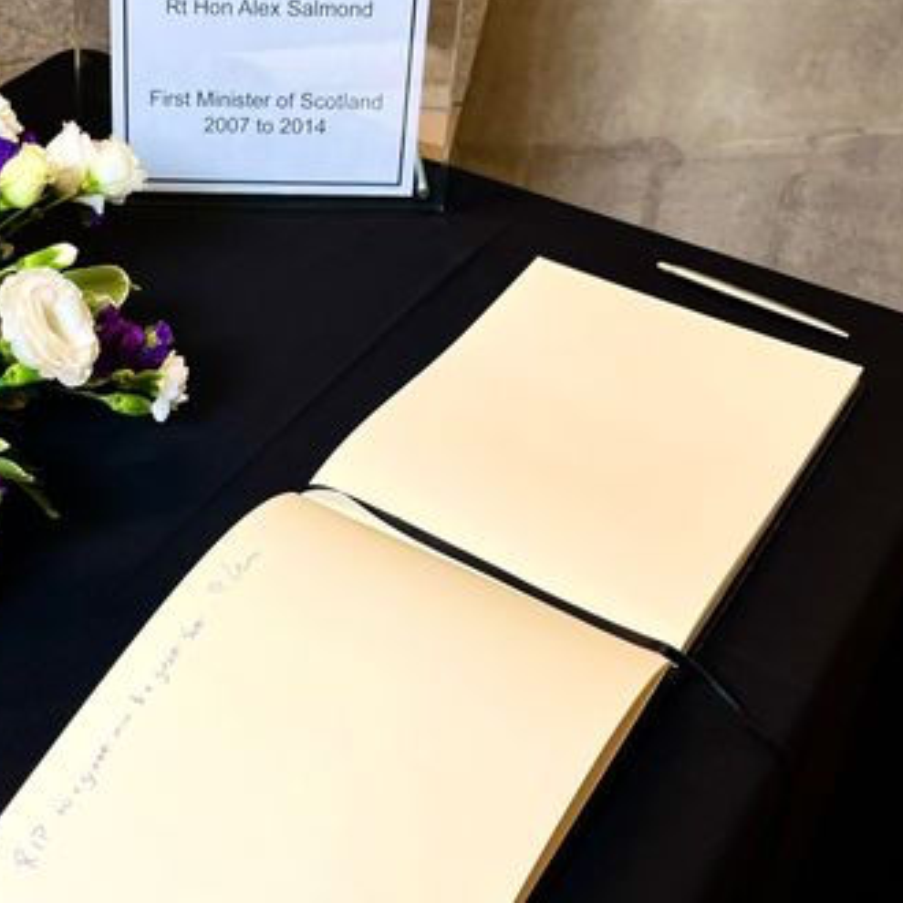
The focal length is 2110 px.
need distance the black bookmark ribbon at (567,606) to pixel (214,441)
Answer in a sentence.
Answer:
A straight line from the black bookmark ribbon at (567,606) to pixel (214,441) would be 0.24 meters long.
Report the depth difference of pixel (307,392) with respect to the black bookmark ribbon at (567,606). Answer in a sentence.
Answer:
Pixel (307,392) is more remote from the camera than the black bookmark ribbon at (567,606) by 0.18 meters.
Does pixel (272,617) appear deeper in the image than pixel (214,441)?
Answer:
nope
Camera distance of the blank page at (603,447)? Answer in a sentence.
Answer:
From where the picture was taken, the blank page at (603,447) is about 1.20 meters away.
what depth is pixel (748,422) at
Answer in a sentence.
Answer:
The distance between the camera and pixel (748,422) comes out to 1.22 meters.
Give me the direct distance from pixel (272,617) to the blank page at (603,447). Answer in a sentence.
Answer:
The Euclidean distance from pixel (272,617) to the blank page at (603,447) measures 0.25 meters.
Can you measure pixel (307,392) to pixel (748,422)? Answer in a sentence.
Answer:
distance from pixel (307,392) to pixel (748,422) is roughly 0.26 meters
